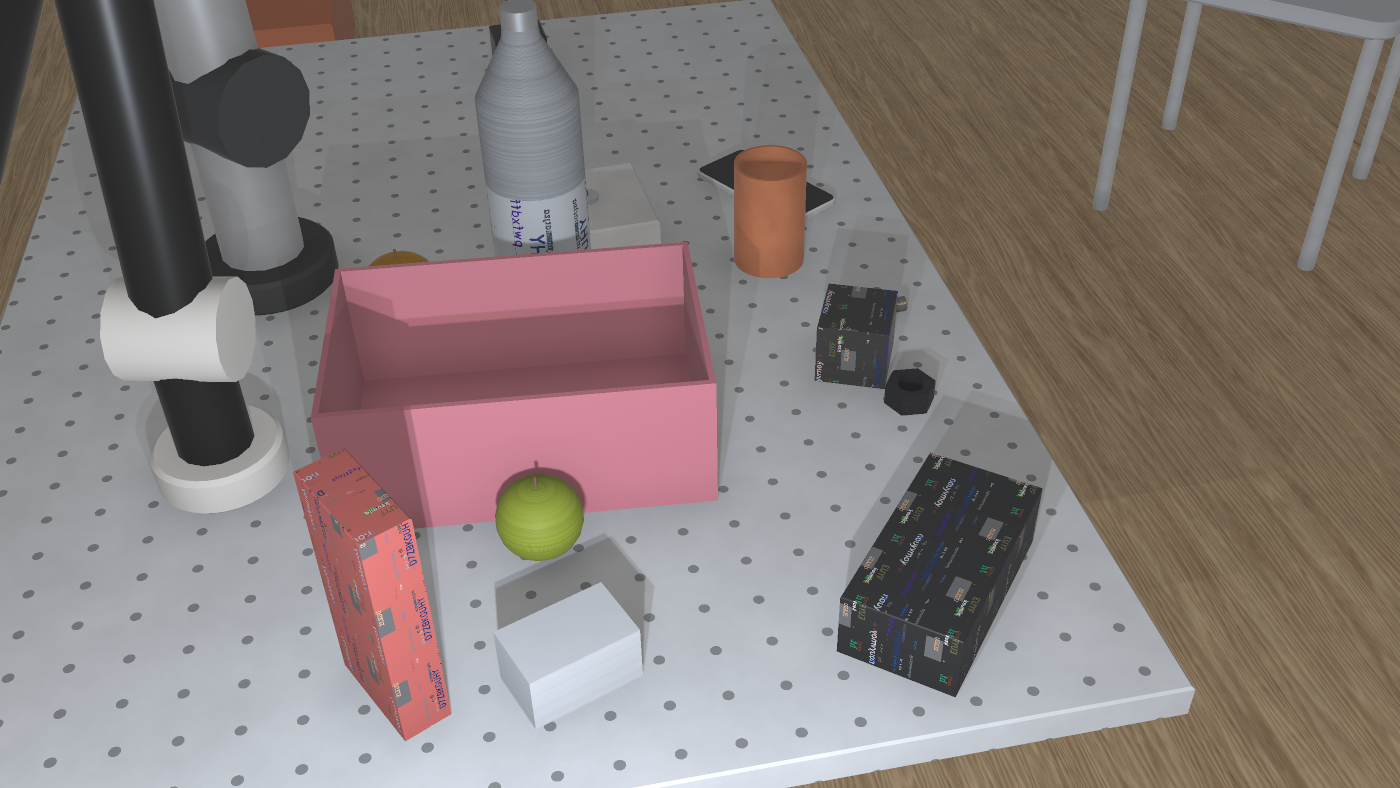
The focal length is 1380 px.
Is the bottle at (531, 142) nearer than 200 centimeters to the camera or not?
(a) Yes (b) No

a

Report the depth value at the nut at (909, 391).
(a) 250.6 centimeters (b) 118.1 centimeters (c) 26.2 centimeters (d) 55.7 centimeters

b

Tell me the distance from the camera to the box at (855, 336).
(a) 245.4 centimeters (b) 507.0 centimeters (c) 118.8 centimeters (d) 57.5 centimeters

c

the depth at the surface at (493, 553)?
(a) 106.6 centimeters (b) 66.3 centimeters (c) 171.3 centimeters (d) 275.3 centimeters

a

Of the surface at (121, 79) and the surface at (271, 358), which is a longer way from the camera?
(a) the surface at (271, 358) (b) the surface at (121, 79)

a

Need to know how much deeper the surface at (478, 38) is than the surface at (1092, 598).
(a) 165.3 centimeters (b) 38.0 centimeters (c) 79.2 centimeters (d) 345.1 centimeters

c

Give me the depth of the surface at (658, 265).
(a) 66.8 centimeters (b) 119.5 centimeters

b

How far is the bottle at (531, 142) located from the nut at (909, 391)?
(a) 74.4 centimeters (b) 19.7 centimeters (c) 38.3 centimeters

c

